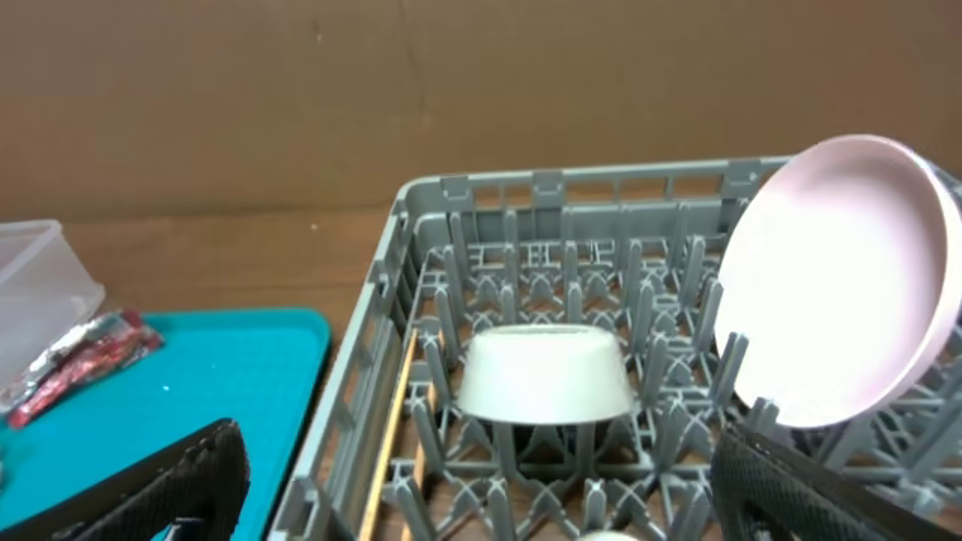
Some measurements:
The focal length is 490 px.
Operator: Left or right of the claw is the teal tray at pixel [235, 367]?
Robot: Left, no doubt.
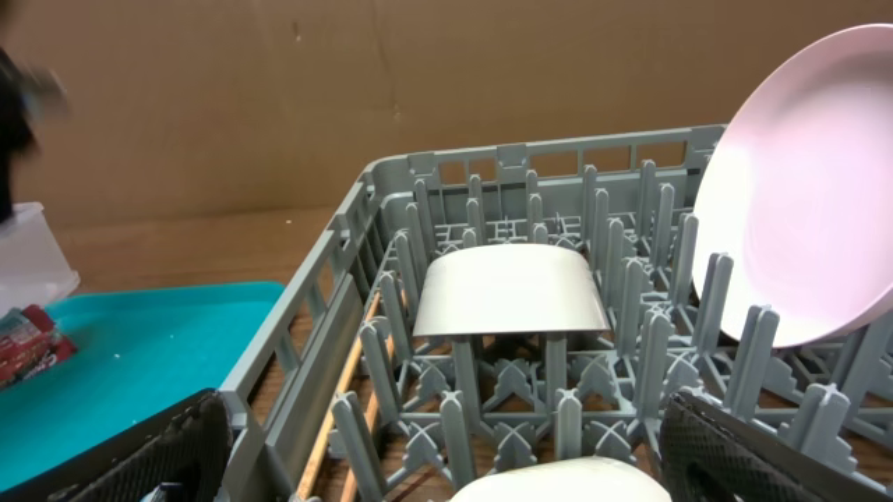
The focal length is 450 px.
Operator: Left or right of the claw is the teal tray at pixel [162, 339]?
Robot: Left, no doubt.
